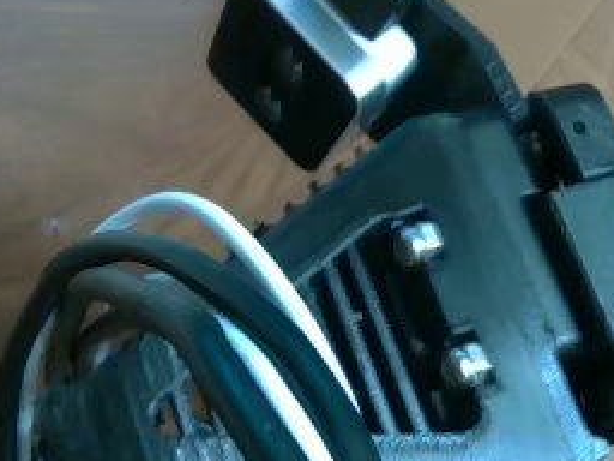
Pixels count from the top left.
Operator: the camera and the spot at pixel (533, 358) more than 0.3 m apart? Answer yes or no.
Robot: no
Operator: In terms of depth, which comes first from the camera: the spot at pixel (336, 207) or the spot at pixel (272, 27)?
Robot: spot at pixel (336, 207)
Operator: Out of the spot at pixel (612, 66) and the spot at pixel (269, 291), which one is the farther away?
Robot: spot at pixel (612, 66)
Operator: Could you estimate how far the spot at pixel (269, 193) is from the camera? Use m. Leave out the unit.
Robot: 0.633
